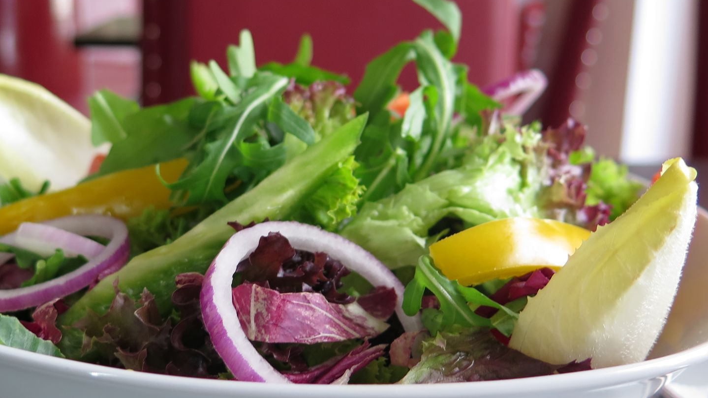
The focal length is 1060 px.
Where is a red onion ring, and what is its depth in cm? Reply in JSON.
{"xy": [226, 308], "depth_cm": 25.9}
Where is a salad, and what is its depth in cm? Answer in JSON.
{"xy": [307, 228], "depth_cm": 29.0}
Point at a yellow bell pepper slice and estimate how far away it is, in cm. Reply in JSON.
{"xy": [86, 200], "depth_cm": 34.3}
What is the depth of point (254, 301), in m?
0.261
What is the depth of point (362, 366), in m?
0.264
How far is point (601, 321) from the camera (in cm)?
24.6
